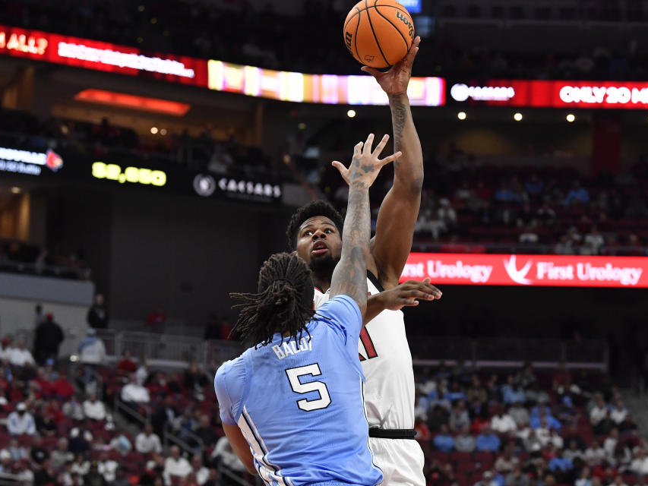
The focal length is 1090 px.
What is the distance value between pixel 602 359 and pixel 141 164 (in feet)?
42.3

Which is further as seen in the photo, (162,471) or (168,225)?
(168,225)

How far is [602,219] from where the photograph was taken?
2884 centimetres

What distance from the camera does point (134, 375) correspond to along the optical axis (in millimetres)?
21176

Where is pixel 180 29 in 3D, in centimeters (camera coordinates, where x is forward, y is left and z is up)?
(3179, 420, 625)

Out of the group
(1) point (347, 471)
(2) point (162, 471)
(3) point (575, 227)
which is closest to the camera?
(1) point (347, 471)

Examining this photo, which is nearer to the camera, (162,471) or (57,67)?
(162,471)

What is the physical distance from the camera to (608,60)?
109 feet

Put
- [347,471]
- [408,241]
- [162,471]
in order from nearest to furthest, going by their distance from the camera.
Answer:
[347,471] < [408,241] < [162,471]

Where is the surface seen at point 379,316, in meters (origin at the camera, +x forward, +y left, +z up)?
(4.89, -0.25, -0.33)

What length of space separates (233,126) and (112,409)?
1583 cm

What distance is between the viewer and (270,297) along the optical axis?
12.9 feet

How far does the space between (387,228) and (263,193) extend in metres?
25.7

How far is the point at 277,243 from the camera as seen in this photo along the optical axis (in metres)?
32.9

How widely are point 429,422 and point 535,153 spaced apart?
53.2 feet

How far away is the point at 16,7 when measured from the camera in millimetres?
28390

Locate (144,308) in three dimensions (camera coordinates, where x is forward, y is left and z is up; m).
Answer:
(31.96, 5.27, -1.93)

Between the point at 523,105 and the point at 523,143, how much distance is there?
398cm

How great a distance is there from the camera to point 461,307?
3192 cm

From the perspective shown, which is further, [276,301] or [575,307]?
[575,307]

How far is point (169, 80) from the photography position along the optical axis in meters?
30.5

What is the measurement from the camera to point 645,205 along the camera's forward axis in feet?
98.0

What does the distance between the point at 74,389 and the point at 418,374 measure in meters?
9.12
